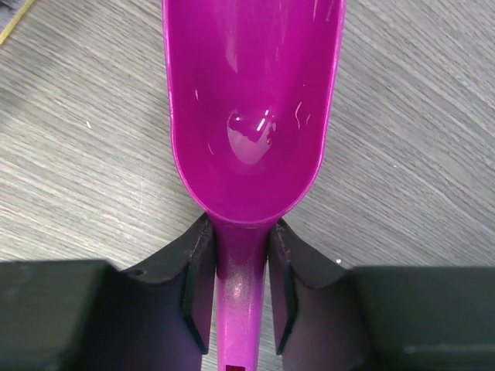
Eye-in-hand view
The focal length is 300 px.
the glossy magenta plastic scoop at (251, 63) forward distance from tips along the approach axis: 2.7 centimetres
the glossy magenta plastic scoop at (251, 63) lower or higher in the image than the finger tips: higher
